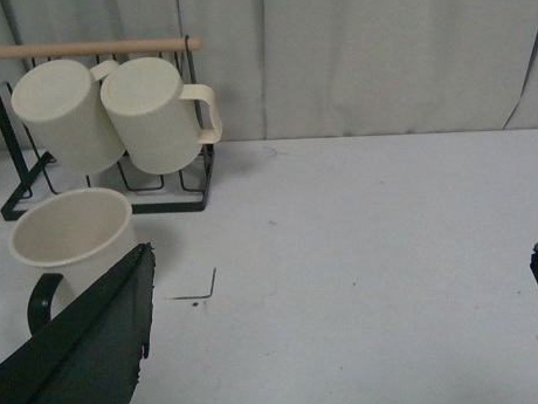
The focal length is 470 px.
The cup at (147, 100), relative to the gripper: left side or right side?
left
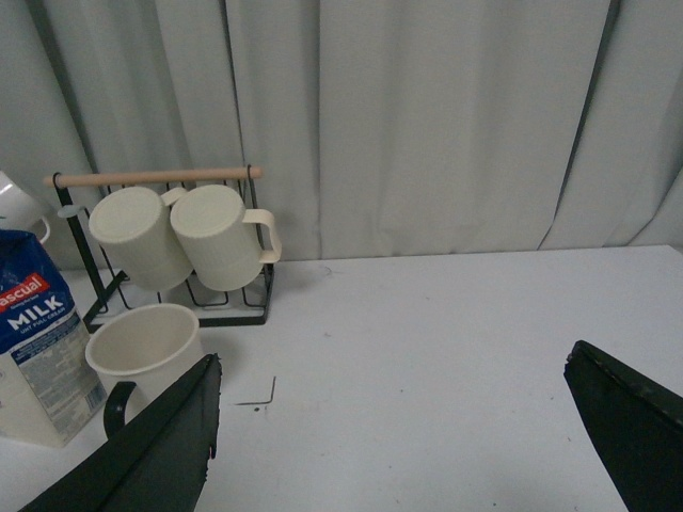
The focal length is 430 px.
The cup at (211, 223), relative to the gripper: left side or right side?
left
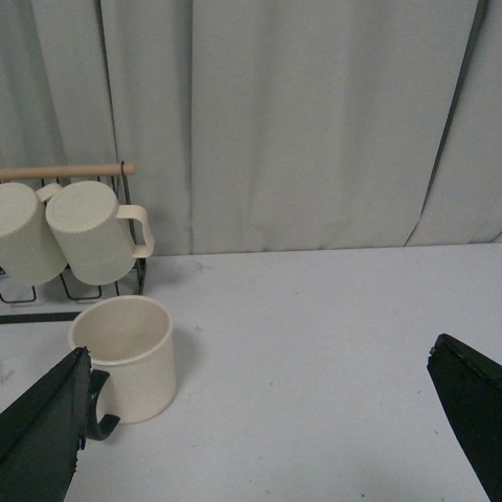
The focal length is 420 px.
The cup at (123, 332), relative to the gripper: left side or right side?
left
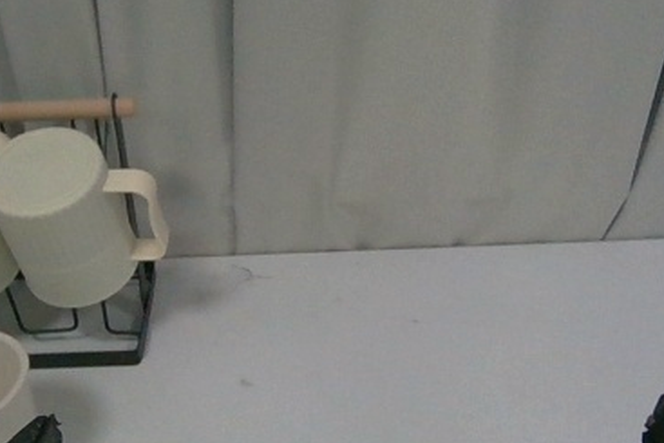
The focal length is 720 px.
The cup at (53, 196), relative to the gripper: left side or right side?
left
